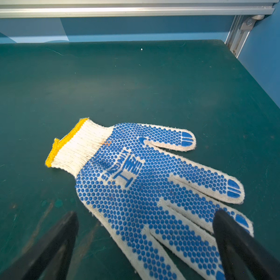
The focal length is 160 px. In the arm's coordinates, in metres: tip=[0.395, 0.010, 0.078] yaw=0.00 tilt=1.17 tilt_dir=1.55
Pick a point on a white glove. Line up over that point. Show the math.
White glove: at (136, 184)
Where the gripper would land: (139, 234)
Offset right in the image ≈ -0.003 m
Offset up in the image ≈ 0.042 m
Image right, in the arm's axes = (cos(yaw), sin(yaw)) = (cos(0.00), sin(0.00)) = (1.000, 0.000)
Image up, in the arm's axes = (-sin(yaw), cos(yaw)) = (0.000, 1.000)
Move = offset right * image right + offset up * image up = -0.003 * (1.000, 0.000) + 0.042 * (0.000, 1.000) = (-0.003, 0.042) m
Goal = tip + move = (0.395, 0.010) + (-0.003, 0.042) = (0.392, 0.052) m
Distance to move = sqrt((-0.003)^2 + 0.042^2) = 0.042 m
Lined up before the move (within 0.02 m)? 0.042 >= 0.02, so no
